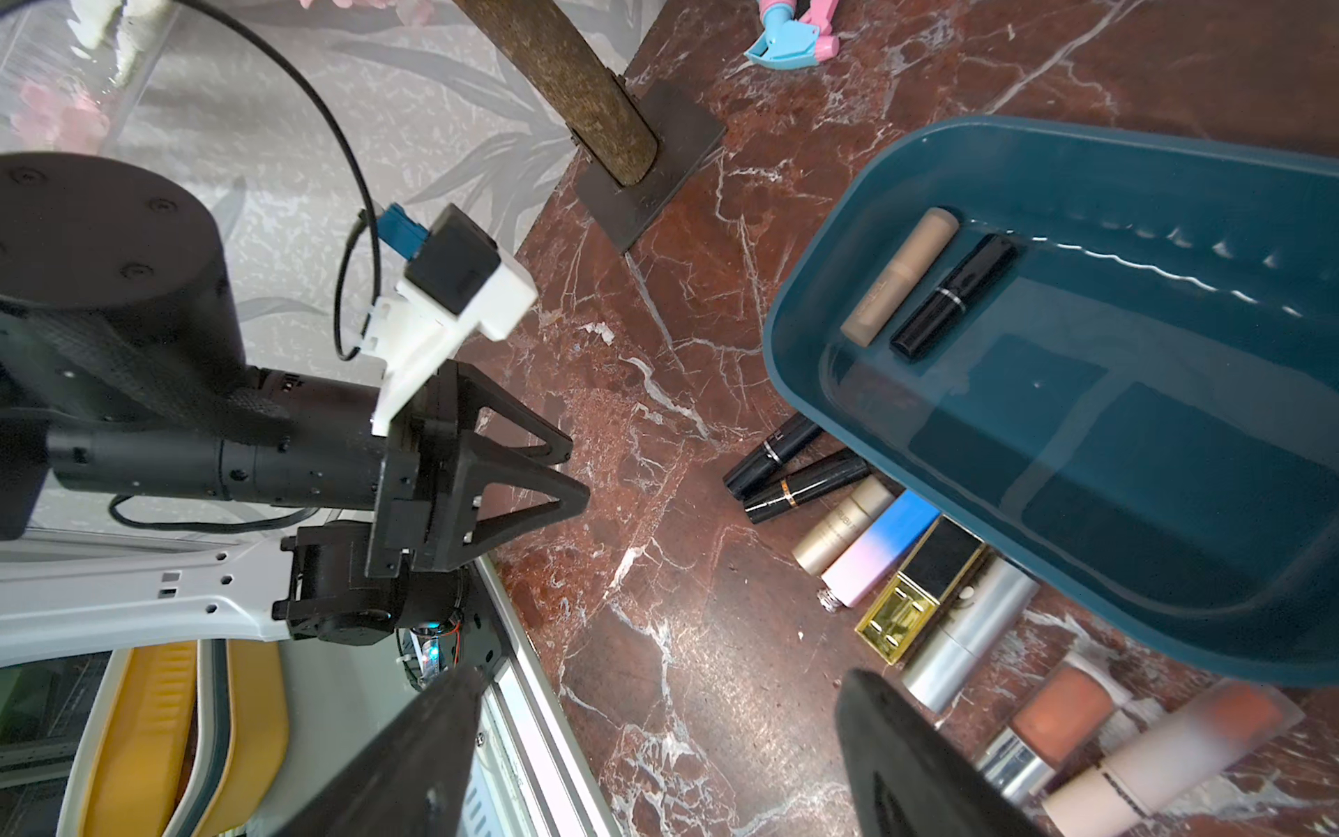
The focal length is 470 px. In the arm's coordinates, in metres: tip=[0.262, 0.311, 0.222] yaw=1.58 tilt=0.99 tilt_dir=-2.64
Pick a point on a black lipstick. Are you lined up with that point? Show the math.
Black lipstick: at (952, 296)
Spot straight below the gripper: (875, 648)
Gap right in the image ≈ 0.067 m
Gap up in the image ≈ 0.172 m
Image right, in the arm's axes = (cos(yaw), sin(yaw)) = (cos(1.58), sin(1.58)) = (-0.009, 1.000)
Image up, in the arm's axes = (-sin(yaw), cos(yaw)) = (-1.000, -0.009)
Move = gap right * image right + gap up * image up = 0.067 * (-0.009, 1.000) + 0.172 * (-1.000, -0.009) = (-0.173, 0.065) m
Goal = tip + move = (0.262, 0.311) + (-0.173, 0.065) = (0.089, 0.376) m
Length of the move = sqrt((-0.173)^2 + 0.065^2) = 0.185 m
Lined up (within 0.02 m)? 0.185 >= 0.02, so no
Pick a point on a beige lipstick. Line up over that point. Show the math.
Beige lipstick: at (899, 275)
Spot straight below the gripper: (875, 648)
Gap right in the image ≈ 0.044 m
Gap up in the image ≈ 0.195 m
Image right, in the arm's axes = (cos(yaw), sin(yaw)) = (cos(1.58), sin(1.58)) = (-0.009, 1.000)
Image up, in the arm's axes = (-sin(yaw), cos(yaw)) = (-1.000, -0.009)
Move = gap right * image right + gap up * image up = 0.044 * (-0.009, 1.000) + 0.195 * (-1.000, -0.009) = (-0.195, 0.042) m
Goal = tip + move = (0.262, 0.311) + (-0.195, 0.042) = (0.067, 0.353) m
Length of the move = sqrt((-0.195)^2 + 0.042^2) = 0.199 m
Lined up before moving (within 0.02 m)? 0.199 >= 0.02, so no
